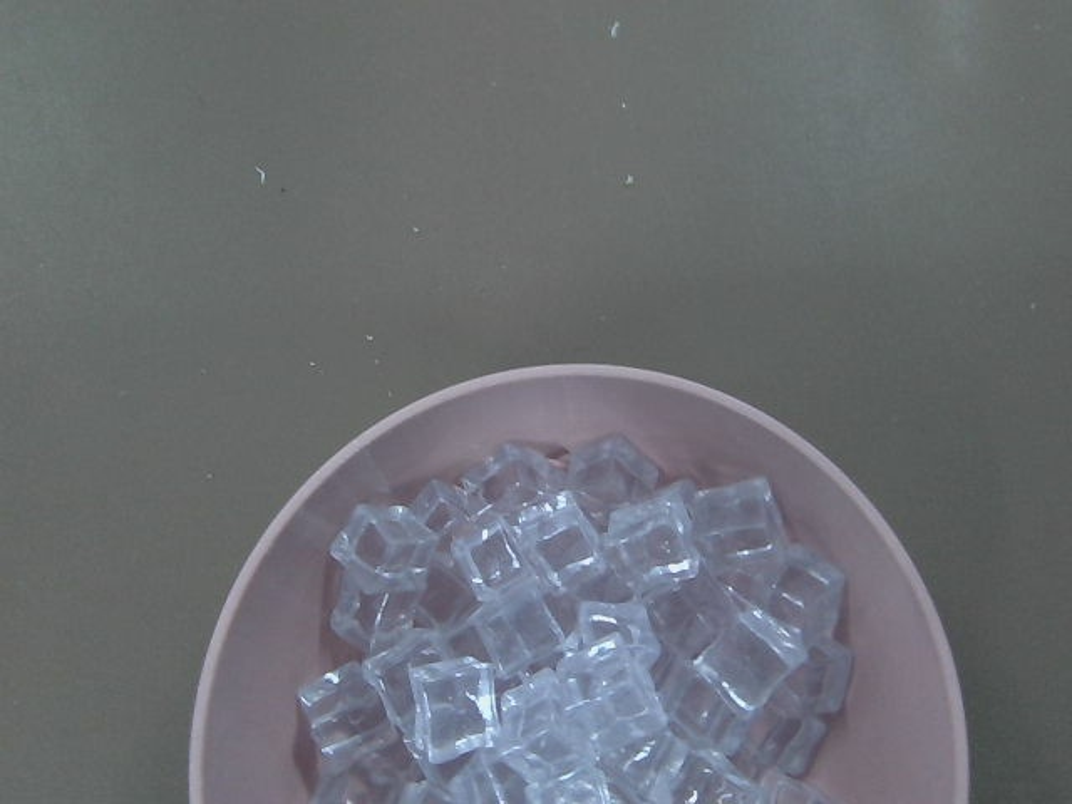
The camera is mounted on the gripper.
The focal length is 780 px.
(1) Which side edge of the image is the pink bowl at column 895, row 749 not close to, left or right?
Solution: left
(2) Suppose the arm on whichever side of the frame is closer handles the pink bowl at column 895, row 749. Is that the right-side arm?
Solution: yes
